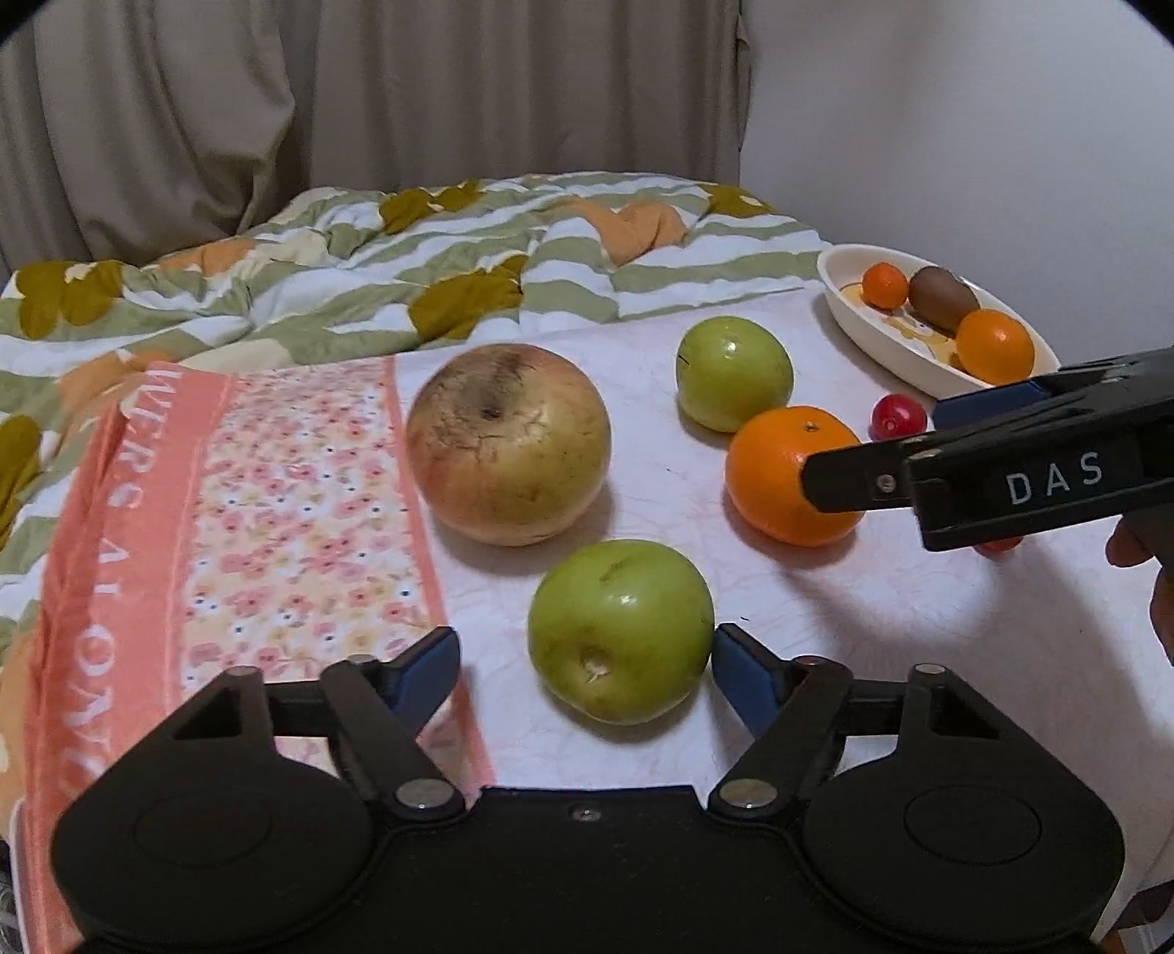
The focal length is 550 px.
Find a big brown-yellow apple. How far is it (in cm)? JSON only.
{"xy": [511, 445], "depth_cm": 16.5}
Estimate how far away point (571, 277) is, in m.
0.640
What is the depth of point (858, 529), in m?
0.215
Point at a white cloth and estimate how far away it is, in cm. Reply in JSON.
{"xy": [918, 624], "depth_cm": 18.4}
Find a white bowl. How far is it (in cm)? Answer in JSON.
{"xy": [866, 323], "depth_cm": 27.1}
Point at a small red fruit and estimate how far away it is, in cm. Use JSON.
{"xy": [897, 417], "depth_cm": 23.6}
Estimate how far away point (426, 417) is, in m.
0.174
